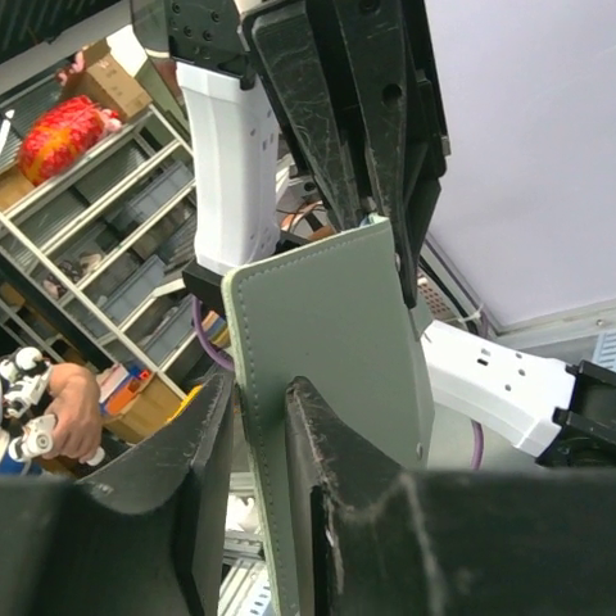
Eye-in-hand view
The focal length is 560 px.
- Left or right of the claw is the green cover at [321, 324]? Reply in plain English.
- Hmm, right.
